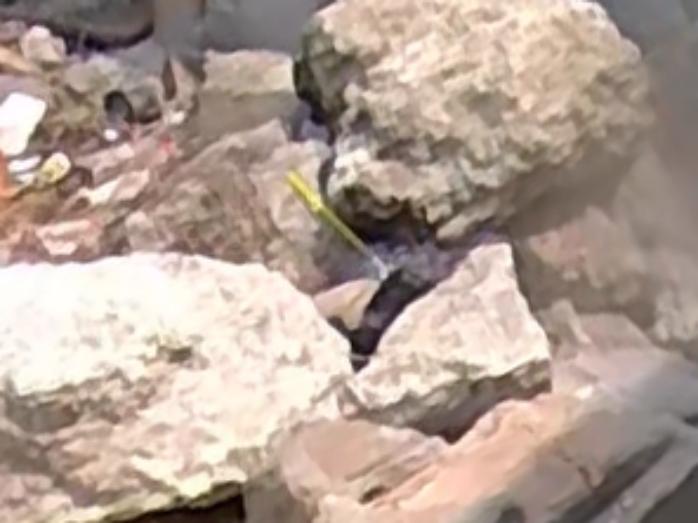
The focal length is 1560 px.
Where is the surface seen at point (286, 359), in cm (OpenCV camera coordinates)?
(-5.2, 8.2, 130.1)

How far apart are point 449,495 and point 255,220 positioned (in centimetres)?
48.4

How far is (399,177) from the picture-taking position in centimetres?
145.3

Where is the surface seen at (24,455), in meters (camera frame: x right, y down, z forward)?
(-0.236, 0.141, 1.138)

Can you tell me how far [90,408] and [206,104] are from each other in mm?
721

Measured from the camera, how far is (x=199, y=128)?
181.8 cm

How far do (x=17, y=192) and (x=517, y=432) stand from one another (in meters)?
0.81

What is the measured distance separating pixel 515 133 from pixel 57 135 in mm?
672

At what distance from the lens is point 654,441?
44.51 inches

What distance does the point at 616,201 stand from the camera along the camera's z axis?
1670mm

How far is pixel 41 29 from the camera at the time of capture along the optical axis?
2.05 m

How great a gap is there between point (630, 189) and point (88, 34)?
32.13 inches

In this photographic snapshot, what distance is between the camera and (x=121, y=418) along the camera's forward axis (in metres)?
1.17

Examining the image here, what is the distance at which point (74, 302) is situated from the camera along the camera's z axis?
3.918ft

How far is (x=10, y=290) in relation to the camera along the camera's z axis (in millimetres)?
1191

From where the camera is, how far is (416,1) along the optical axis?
62.15 inches

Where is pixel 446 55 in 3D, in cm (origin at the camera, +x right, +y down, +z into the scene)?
(9.4, -19.8, 148.5)
